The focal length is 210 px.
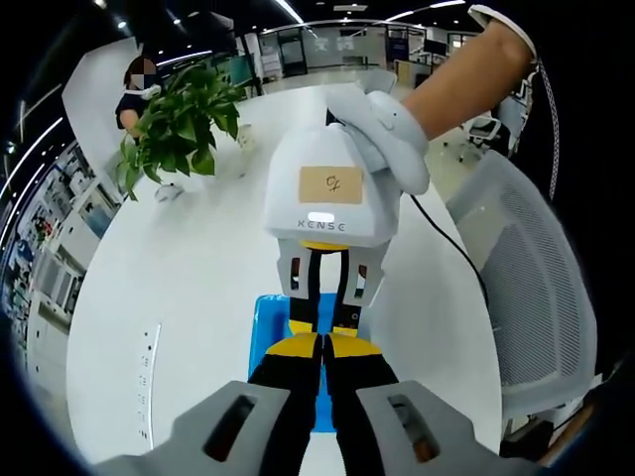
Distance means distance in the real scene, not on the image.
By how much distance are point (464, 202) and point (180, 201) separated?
734 millimetres

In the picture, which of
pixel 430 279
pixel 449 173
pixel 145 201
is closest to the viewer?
pixel 430 279

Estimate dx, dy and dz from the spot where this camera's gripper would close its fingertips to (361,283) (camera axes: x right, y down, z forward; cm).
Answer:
(2.7, -2.5, 4.1)

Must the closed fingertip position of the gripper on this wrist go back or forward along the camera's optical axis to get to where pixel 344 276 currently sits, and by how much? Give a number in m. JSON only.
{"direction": "forward", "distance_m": 0.047}

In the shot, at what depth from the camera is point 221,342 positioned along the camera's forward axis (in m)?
0.268

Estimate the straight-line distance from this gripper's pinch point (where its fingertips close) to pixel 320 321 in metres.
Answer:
0.170

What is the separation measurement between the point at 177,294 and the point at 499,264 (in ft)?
2.008

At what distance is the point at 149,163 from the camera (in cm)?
34.5

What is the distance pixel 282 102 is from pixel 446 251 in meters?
1.173

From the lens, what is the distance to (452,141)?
1.939 meters

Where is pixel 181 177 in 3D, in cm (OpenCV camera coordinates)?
(-41.3, -18.2, 49.4)

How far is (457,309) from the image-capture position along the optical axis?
0.256 m

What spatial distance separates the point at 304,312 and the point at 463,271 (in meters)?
0.281

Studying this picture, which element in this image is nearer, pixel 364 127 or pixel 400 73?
pixel 364 127

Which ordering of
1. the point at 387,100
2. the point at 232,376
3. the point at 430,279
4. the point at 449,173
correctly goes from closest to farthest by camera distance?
the point at 387,100
the point at 232,376
the point at 430,279
the point at 449,173

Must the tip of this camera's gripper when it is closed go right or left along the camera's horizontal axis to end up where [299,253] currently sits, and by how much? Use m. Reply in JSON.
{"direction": "left", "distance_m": 0.021}

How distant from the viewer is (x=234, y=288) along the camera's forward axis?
32.6 centimetres

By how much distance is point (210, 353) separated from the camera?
0.256m

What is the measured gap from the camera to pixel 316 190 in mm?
83

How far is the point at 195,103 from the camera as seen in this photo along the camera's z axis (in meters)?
0.343

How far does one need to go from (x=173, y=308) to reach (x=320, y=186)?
1.283 ft

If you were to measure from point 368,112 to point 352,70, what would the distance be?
20.629ft

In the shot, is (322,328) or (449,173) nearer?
(322,328)

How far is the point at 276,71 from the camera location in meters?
4.521

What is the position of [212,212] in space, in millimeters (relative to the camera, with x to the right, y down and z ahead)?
(-266, -65, 458)

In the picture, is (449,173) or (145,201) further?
(449,173)

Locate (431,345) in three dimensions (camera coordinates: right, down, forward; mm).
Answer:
(149, 146, 233)
